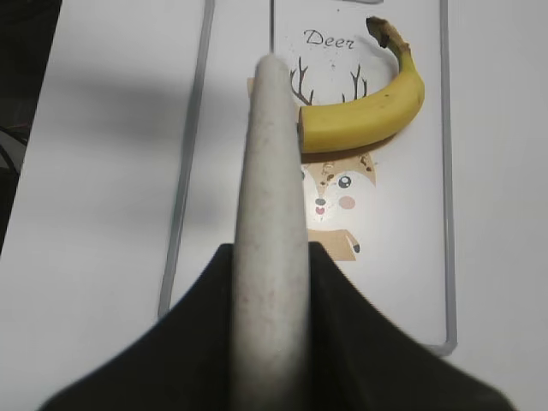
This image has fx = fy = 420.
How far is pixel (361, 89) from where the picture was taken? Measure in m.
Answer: 0.376 m.
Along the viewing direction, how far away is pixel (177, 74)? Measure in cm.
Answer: 36.6 cm.
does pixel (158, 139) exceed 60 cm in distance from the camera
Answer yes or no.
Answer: No.
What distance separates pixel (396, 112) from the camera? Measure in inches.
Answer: 13.3 in.
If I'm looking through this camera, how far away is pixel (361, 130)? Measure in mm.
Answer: 332 mm.
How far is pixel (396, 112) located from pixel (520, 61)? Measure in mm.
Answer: 158 mm.
